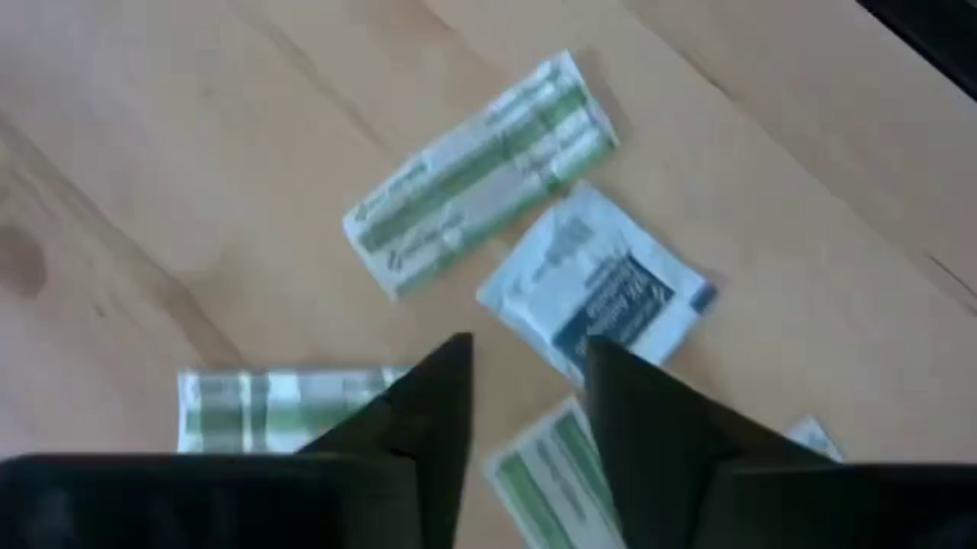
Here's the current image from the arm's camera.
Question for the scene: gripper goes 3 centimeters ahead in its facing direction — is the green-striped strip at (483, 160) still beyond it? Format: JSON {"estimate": true}
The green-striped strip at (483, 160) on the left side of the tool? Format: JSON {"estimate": true}
